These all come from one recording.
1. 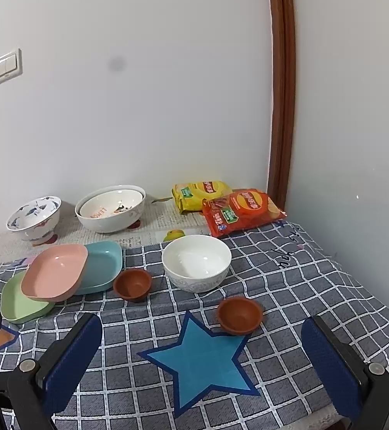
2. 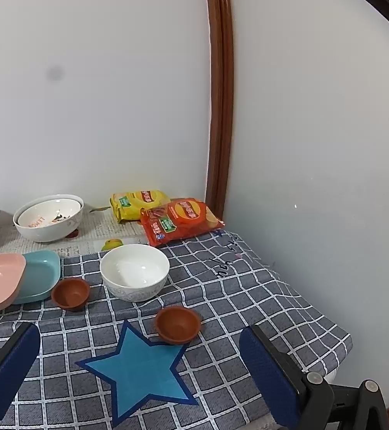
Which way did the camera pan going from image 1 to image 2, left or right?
Right.

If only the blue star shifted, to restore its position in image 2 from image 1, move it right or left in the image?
Left.

